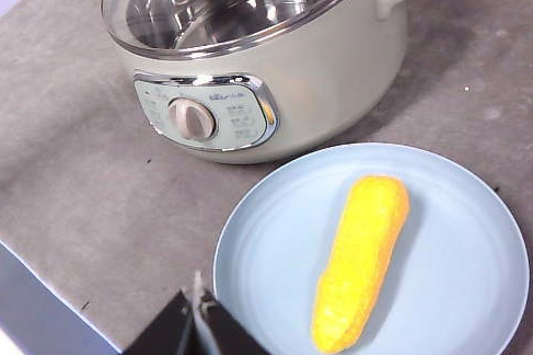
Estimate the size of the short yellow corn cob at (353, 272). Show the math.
Real size: about 12.7 cm
Edges: (326, 352), (388, 176)
Size in pixels = sqrt((388 - 326)^2 + (352 - 176)^2) = 187 px
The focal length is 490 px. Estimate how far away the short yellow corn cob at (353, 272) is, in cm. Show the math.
Depth = focal length * real size / size in pixels = 490 * 12.7 / 187 = 33.3 cm
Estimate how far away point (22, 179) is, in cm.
54.6
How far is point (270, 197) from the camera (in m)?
0.40
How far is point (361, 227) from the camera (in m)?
0.33
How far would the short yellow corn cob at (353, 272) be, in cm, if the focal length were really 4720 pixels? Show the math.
Depth = focal length * real size / size in pixels = 4720 * 12.7 / 187 = 320.6 cm
